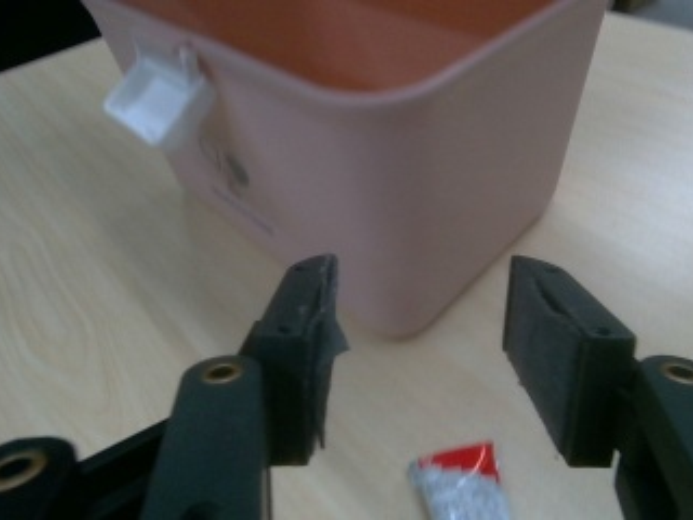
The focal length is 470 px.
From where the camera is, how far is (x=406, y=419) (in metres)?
0.199

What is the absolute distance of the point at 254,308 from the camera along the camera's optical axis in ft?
0.824

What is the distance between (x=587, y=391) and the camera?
70 mm

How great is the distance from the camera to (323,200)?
6.92 inches

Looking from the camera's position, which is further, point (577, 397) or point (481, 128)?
point (481, 128)

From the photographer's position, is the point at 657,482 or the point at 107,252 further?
the point at 107,252

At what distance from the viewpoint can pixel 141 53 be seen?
0.652ft

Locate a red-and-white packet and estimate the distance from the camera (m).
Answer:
(458,486), 0.166 m

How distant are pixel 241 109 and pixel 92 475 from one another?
14.3 centimetres

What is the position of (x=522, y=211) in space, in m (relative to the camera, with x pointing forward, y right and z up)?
(0.240, 0.092, 0.025)

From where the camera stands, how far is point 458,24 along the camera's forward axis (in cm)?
26.5

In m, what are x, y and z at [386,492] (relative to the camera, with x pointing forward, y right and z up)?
(0.180, 0.016, -0.090)

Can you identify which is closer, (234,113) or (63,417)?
(234,113)

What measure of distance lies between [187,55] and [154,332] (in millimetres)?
140

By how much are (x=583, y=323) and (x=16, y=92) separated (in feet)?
1.838

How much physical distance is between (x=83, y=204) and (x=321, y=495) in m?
0.261

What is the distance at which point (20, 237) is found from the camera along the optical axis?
317 millimetres

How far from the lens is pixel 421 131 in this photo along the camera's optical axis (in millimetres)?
136
